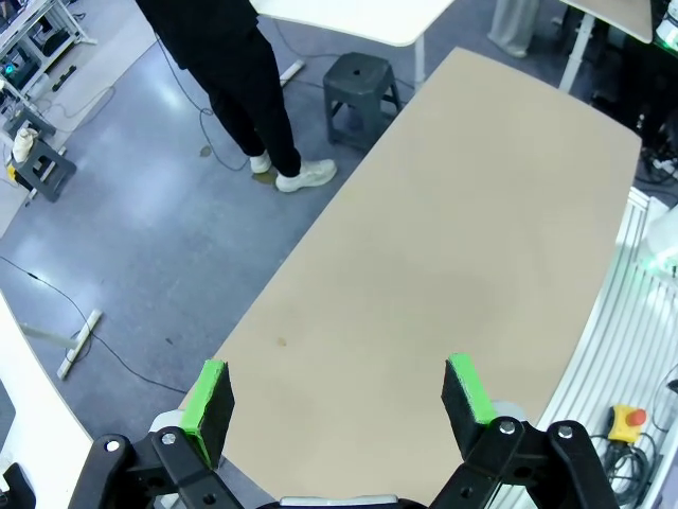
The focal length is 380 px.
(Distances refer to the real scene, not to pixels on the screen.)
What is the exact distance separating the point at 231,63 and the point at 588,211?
1171 millimetres

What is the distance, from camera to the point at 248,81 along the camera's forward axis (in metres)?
1.253

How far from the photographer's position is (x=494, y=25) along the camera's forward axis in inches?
78.69

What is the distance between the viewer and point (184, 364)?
1.707 metres

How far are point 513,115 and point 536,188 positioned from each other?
0.221 metres

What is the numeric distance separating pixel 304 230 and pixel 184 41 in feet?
3.391

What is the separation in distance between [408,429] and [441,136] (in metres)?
0.653

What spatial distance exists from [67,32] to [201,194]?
3959 millimetres

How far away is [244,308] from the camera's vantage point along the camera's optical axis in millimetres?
1755

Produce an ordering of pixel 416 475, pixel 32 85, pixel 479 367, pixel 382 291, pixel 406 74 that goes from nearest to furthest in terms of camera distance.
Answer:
pixel 416 475 < pixel 479 367 < pixel 382 291 < pixel 406 74 < pixel 32 85

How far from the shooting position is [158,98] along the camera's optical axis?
2488 millimetres

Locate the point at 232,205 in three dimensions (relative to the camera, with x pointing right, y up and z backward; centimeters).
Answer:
(-55.9, 29.9, -197.8)

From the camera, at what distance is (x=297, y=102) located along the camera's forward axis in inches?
85.78

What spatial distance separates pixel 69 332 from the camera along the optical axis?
74.74 inches

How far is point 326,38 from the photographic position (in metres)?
2.379

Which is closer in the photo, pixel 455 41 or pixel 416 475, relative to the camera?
pixel 416 475

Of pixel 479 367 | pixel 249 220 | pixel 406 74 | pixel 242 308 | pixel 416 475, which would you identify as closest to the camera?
pixel 416 475

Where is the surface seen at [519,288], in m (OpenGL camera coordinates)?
(0.361, -0.054, -0.705)

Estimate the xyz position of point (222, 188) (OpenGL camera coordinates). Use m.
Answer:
(-0.633, 0.404, -2.031)

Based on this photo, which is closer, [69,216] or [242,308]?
[242,308]

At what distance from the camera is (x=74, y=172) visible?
2.401 m

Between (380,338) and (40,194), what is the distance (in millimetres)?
3097

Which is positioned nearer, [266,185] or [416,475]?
[416,475]
